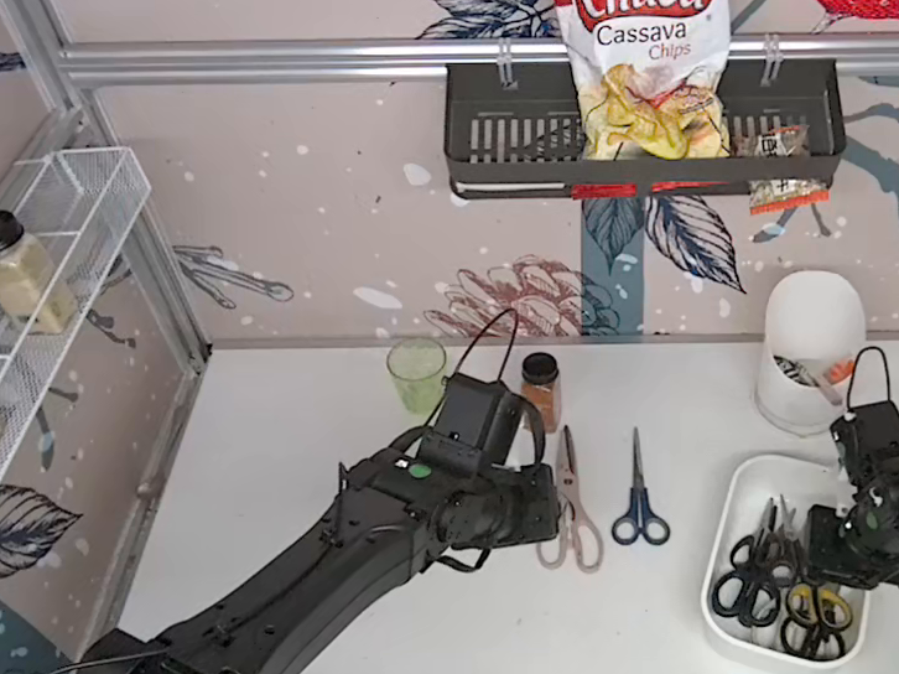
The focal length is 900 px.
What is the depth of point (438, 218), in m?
1.15
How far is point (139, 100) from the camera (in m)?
1.00
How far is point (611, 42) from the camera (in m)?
0.84
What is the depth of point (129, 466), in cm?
114.3
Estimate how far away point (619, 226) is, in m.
1.17
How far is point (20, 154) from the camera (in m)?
0.92
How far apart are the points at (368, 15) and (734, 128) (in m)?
0.40
